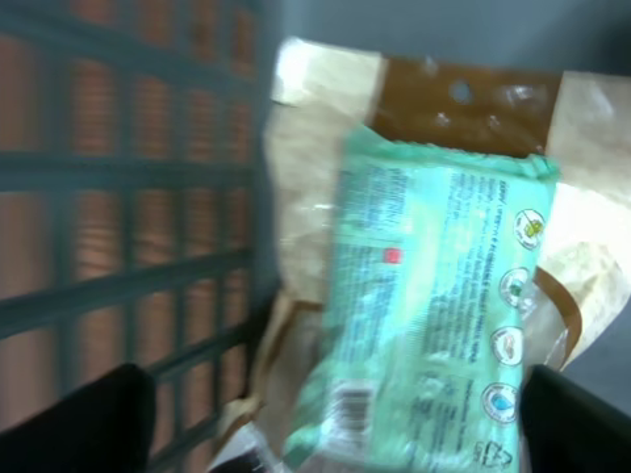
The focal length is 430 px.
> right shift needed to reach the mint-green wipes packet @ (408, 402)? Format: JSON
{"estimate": true}
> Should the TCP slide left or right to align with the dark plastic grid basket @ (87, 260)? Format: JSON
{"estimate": "left"}
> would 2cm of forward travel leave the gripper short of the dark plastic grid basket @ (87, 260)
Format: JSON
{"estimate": true}
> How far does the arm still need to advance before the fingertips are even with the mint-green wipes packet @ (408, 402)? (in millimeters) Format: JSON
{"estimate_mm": 34}
